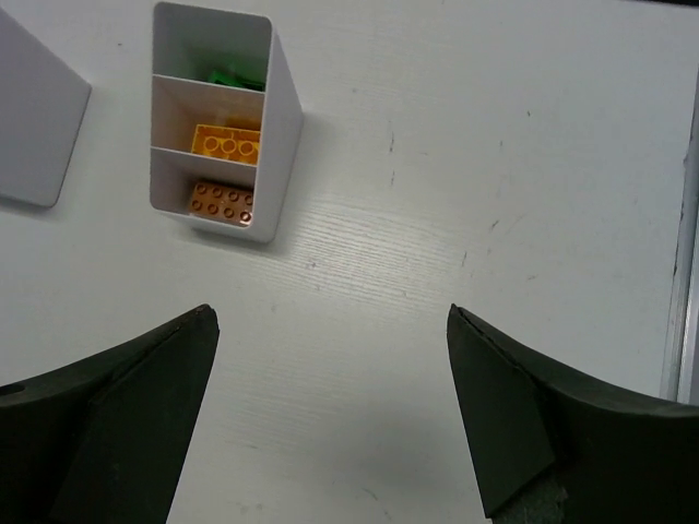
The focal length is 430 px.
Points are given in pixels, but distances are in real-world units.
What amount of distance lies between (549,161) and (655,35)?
0.167 metres

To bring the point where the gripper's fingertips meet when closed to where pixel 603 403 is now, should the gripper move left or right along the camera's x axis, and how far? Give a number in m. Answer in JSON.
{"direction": "right", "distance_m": 0.048}

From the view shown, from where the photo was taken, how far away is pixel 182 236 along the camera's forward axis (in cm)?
43.0

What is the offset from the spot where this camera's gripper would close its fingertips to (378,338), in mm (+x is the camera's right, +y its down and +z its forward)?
(33, 49, 251)

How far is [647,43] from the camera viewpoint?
41.6 cm

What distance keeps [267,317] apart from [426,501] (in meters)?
0.221

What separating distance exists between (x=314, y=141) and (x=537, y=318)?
27.4cm

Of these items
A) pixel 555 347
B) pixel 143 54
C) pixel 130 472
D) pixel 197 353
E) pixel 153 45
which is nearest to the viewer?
pixel 130 472

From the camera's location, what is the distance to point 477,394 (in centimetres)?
11.7

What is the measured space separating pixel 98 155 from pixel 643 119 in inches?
21.69

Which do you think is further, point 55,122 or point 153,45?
point 55,122

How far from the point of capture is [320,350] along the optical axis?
15.88 inches

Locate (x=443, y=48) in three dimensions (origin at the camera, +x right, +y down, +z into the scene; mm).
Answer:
(96, -224, 432)

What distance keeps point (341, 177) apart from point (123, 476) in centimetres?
36.2

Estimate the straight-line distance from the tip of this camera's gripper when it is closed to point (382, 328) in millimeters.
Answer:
258

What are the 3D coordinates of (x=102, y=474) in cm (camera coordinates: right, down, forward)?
(-4.8, 4.0, 8.2)

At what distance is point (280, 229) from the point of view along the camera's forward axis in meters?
0.422

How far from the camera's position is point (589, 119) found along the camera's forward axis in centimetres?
41.1

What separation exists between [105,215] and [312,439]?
309mm

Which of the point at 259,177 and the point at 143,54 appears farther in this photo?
the point at 143,54

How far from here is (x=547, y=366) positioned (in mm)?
94

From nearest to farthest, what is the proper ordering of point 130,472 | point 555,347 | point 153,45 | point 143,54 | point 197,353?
point 130,472 < point 197,353 < point 153,45 < point 555,347 < point 143,54

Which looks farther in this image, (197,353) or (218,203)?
(218,203)

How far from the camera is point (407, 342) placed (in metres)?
0.398

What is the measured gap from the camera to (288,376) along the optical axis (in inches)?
15.86

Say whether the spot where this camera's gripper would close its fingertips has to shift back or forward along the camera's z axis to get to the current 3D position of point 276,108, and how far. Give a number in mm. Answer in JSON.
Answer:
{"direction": "forward", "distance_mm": 194}

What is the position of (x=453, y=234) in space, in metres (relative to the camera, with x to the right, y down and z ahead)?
(0.099, -0.033, 0.407)
